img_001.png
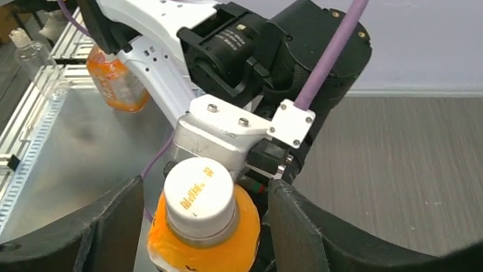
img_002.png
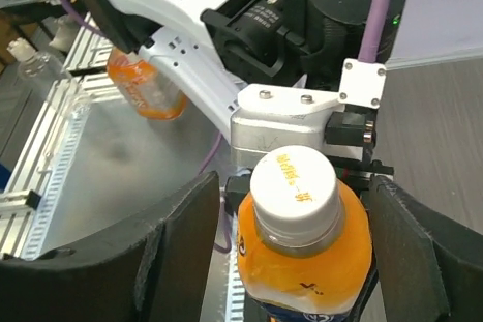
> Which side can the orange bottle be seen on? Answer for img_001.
left
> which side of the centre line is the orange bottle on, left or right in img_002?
left
